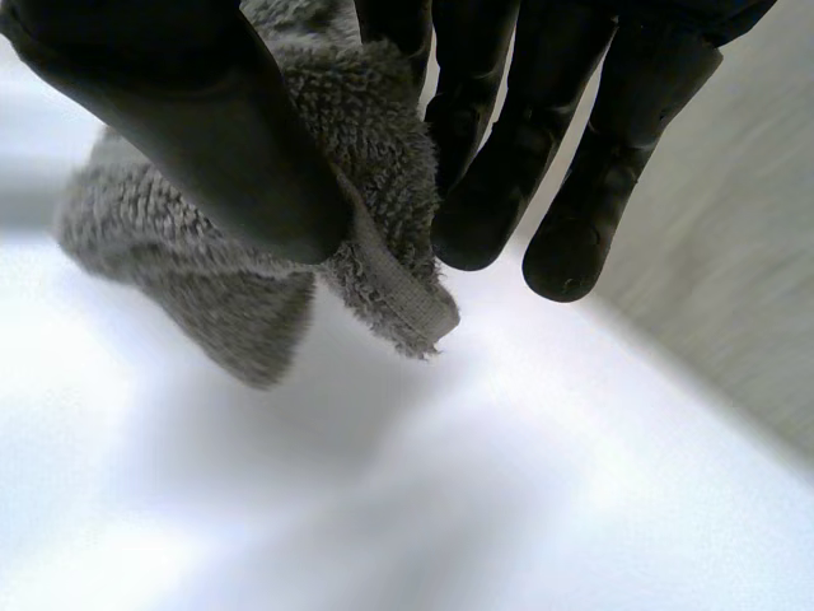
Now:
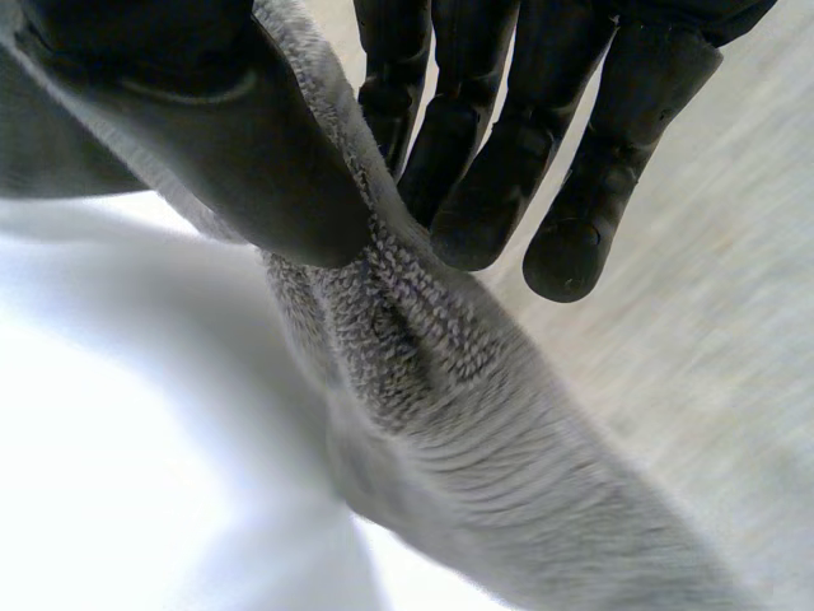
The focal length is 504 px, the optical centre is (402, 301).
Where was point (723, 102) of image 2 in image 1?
out of view
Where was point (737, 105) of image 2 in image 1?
out of view
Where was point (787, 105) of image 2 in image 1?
out of view
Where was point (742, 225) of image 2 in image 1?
out of view
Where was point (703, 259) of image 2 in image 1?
out of view
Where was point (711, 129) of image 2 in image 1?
out of view
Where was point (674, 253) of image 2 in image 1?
out of view
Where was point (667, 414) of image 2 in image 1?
out of view
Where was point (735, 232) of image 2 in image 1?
out of view
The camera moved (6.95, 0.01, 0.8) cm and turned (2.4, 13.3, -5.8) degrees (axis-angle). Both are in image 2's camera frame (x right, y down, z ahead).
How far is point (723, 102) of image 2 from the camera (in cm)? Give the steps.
Same point in image 1: out of view, so can't triangulate
Depth by eye ≈ 46.2 cm
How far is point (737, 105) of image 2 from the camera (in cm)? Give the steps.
Same point in image 1: out of view, so can't triangulate
Depth by eye ≈ 45.6 cm
